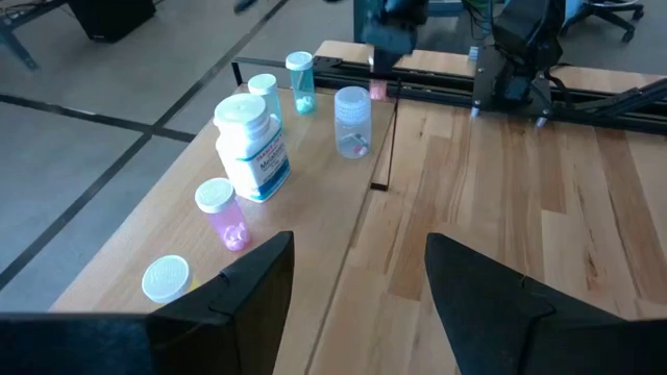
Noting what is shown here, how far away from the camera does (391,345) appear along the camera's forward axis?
1.149ft

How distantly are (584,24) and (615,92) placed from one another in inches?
91.22

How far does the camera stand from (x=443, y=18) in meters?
2.45

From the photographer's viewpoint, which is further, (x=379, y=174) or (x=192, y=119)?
(x=192, y=119)

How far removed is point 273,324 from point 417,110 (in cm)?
56.5

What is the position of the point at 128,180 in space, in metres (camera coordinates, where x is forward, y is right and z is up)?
(1.680, -1.039, 0.050)

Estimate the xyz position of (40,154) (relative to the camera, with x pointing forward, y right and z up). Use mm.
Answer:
(1852, -1641, 199)

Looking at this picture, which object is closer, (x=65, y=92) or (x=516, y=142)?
(x=516, y=142)

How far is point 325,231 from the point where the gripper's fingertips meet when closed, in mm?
164

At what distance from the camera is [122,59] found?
2.48 m

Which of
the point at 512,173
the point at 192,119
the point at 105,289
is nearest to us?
the point at 105,289

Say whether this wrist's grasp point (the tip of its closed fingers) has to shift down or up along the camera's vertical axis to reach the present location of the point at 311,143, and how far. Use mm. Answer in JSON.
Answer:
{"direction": "up", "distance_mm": 66}

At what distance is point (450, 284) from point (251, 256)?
0.171ft

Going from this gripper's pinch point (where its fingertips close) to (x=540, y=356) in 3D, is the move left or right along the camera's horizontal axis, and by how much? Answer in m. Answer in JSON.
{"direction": "right", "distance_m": 0.025}

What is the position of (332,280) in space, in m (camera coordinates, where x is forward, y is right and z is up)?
(0.244, -0.002, -0.065)

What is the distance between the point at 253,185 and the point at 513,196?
14.32 inches

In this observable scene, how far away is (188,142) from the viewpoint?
72.03 inches

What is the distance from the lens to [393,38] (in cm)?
33.3

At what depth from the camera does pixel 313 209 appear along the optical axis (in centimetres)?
28.6

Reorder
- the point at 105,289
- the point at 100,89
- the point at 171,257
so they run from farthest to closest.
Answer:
the point at 100,89, the point at 105,289, the point at 171,257

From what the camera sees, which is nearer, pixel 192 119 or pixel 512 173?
pixel 512 173

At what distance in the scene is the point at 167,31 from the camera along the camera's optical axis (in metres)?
2.72

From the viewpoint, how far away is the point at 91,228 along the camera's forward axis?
59.33 inches

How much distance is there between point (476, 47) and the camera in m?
0.69

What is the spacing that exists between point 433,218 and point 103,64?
287.5 centimetres

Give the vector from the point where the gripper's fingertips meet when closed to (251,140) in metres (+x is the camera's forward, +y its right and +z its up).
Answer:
(0.142, -0.073, 0.057)

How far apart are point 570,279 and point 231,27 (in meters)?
2.93
